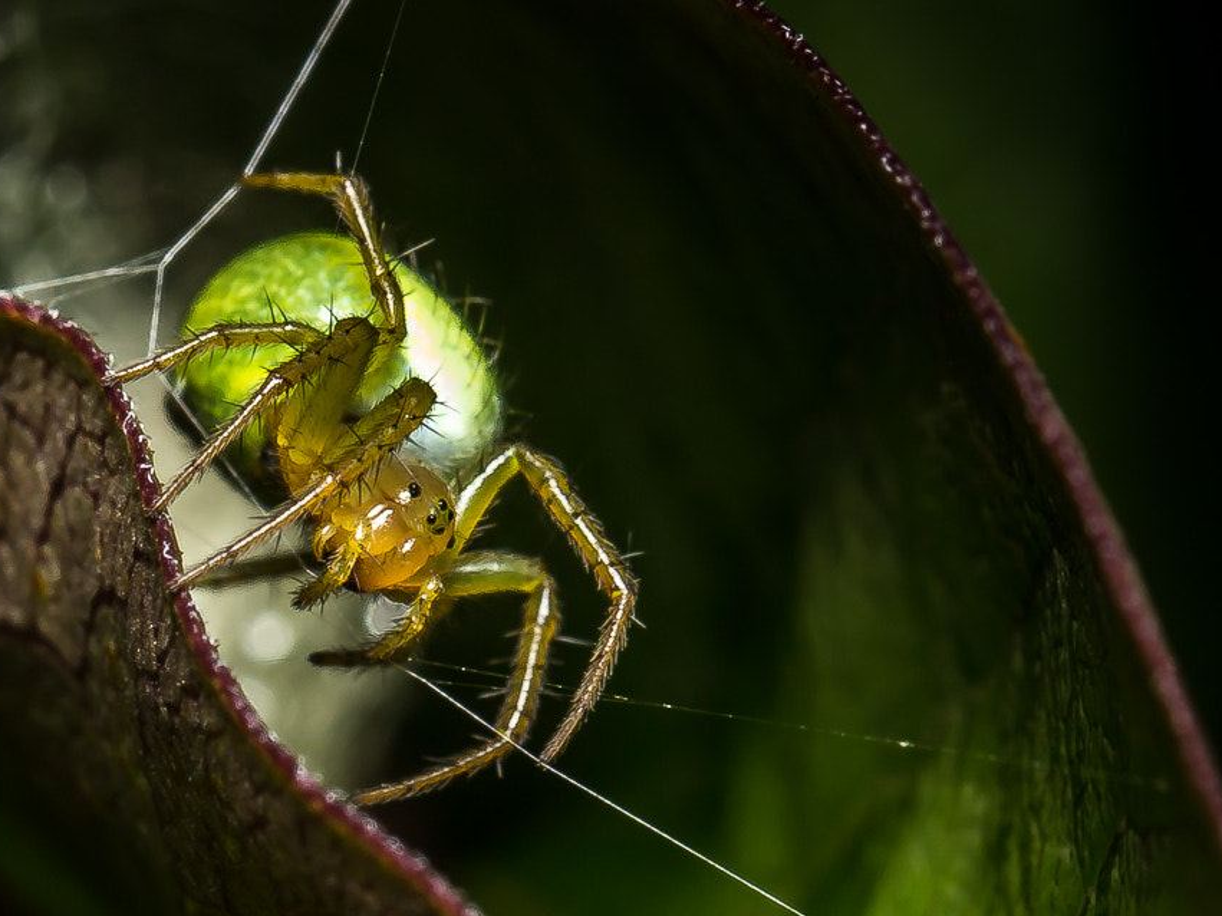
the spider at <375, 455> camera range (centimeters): 4.9
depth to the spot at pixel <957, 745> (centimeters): 4.0
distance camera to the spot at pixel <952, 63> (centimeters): 5.9
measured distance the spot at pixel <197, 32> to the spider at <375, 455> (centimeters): 0.7
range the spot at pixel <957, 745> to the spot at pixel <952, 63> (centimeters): 2.3
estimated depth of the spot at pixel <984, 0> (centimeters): 5.9
